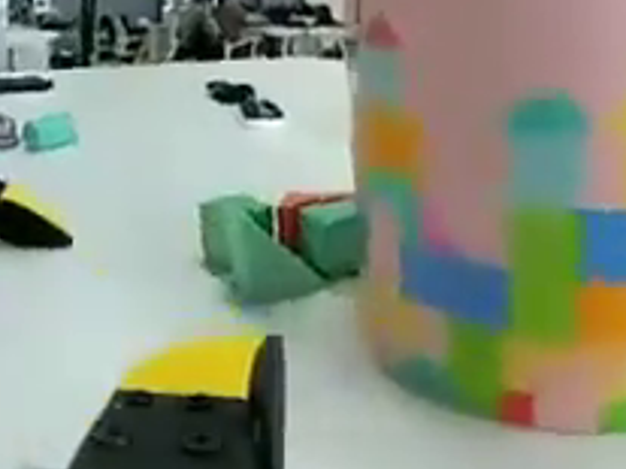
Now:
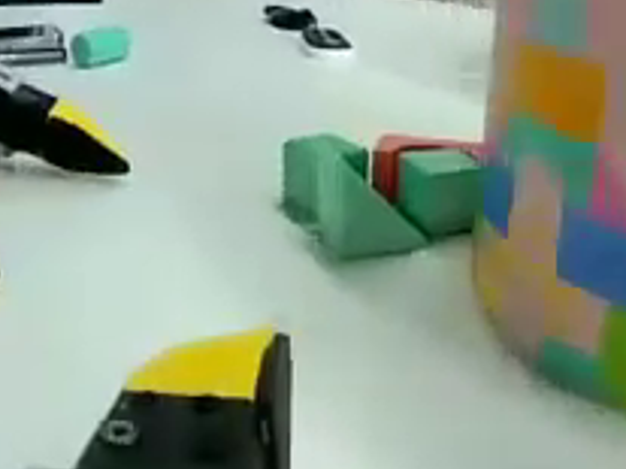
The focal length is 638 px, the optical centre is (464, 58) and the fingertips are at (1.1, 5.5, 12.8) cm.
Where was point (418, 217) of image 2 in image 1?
[317, 262]
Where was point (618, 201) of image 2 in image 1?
[440, 231]
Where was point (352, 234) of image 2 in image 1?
[259, 281]
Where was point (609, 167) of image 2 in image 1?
[430, 203]
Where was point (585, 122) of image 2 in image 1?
[407, 166]
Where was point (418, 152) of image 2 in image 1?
[318, 206]
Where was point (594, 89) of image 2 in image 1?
[412, 138]
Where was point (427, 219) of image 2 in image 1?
[325, 263]
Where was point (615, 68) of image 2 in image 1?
[427, 118]
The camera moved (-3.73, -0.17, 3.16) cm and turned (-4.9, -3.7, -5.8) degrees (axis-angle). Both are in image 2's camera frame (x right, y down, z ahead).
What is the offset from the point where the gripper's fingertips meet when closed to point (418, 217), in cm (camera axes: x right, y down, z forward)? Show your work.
In image 1: (317, 262)
Lens distortion: too large to triangulate
Depth by eye ≈ 26.2 cm
Right of the camera ≈ -1.9 cm
Down from the camera ≈ 6.7 cm
From the fingertips = (right, down, depth) - fingertips = (-1.9, 6.7, 26.2) - (1.1, 5.5, 12.8) = (-3.0, 1.2, 13.4) cm
Between the fingers? no
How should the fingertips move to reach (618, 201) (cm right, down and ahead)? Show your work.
In image 1: (440, 231)
Lens distortion: small
Without the rotation = (440, 231) rotated by (4.9, 3.7, 5.8) degrees = (467, 172)
Parallax in x = 467 - 618 = -151 px
Pixels from centre = 467 - 464 = 3 px
Depth = (focal length · move right - pixels from centre · move ahead) / parallax = (638 · (-3.73) - 3 · 3.16) / (-151) = (-2379.74 - 9.48) / (-151) = -2389.22 / (-151) = 15.8 cm
Right of the camera ≈ 3.9 cm
Down from the camera ≈ 3.7 cm
From the fingertips = (right, down, depth) - fingertips = (3.9, 3.7, 15.8) - (1.1, 5.5, 12.8) = (2.8, -1.8, 3.0) cm
Between the fingers? no
